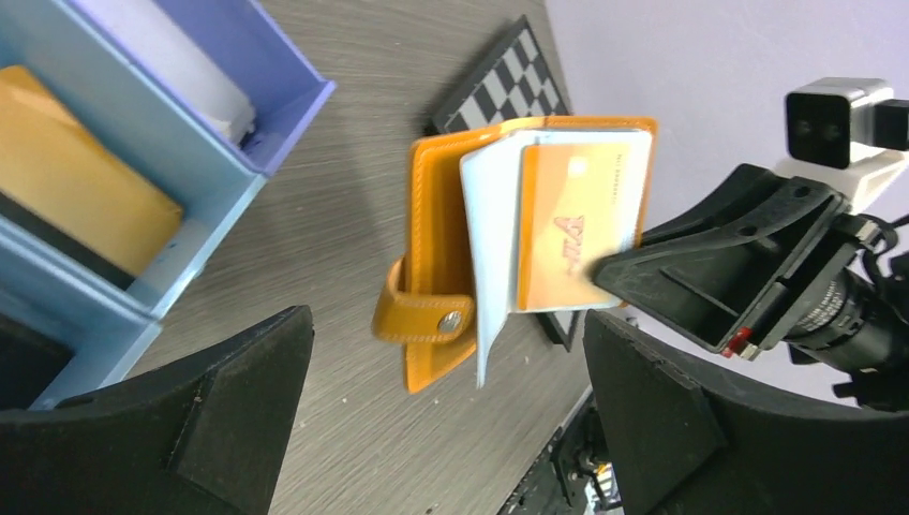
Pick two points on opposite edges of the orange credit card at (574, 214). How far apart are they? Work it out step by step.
True size: about 8.2 cm
Edges: (570, 307), (578, 144)
Apparent size = sqrt((578 - 570)^2 + (307 - 144)^2) = 163 px
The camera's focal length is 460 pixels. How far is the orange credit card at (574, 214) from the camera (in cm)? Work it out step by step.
Distance = focal length * true size / apparent size = 460 * 8.2 / 163 = 23.1 cm
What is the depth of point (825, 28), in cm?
59.2
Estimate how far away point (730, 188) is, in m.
0.27
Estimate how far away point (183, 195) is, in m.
0.23
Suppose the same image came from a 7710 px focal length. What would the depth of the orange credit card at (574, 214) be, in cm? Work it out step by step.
Distance = focal length * true size / apparent size = 7710 * 8.2 / 163 = 387.9 cm
